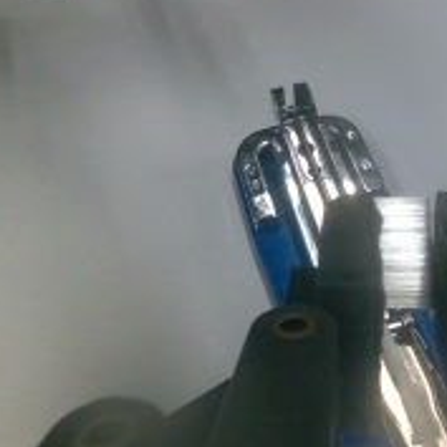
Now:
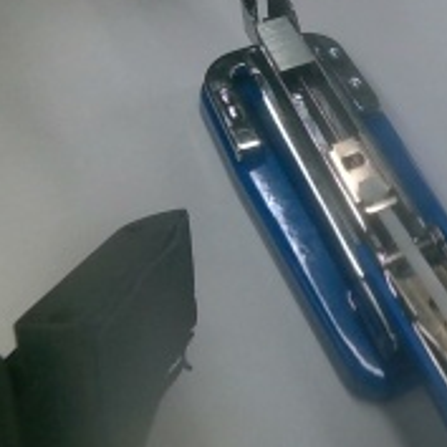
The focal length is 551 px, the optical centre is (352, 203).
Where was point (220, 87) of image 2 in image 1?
[249, 160]
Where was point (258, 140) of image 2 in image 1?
[274, 211]
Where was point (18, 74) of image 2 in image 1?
[84, 136]
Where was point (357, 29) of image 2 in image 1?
[378, 110]
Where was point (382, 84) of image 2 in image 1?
[394, 166]
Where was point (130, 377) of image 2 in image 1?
on the gripper
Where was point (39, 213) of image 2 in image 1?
[86, 261]
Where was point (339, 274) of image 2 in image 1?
hidden
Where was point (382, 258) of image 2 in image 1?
hidden
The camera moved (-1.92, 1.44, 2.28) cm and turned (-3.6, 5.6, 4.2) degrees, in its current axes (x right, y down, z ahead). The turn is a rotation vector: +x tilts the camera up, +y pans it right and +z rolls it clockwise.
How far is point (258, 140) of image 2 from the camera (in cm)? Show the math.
Match in image 1: (274, 211)
Lens distortion: small
With the camera's turn undone = (274, 211) rotated by (3.6, -5.6, -4.2) degrees = (218, 184)
Disparity in y = 184 - 140 = 44 px
Pixels from centre = 184 - 203 = -19 px
Depth = (focal length * move down - pixels from centre * move ahead) / disparity = (551 * 1.44 - (-19) * 2.28) / 44 = (793.44 - (-43.32)) / 44 = 836.76 / 44 = 19.0 cm
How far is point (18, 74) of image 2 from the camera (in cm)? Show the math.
Match in image 1: (84, 136)
Lens distortion: small
With the camera's turn undone = (84, 136) rotated by (3.6, -5.6, -4.2) degrees = (5, 119)
Disparity in y = 119 - 74 = 45 px
Pixels from centre = 119 - 203 = -84 px
Depth = (focal length * move down - pixels from centre * move ahead) / disparity = (551 * 1.44 - (-84) * 2.28) / 45 = (793.44 - (-191.52)) / 45 = 984.96 / 45 = 21.9 cm
